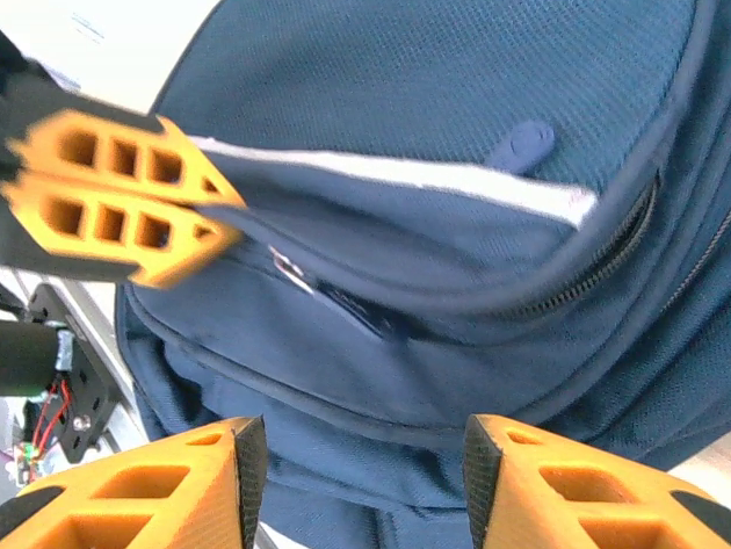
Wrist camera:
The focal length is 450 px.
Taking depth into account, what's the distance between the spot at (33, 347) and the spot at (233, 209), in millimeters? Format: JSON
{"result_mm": 338}

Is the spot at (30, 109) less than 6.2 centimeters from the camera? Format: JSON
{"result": false}

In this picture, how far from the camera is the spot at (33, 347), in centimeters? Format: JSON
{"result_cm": 36.5}

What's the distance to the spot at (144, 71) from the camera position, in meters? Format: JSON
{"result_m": 0.465}

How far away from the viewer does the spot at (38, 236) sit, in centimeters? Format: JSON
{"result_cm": 11.3}

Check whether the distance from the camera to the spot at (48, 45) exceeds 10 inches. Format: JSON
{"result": true}

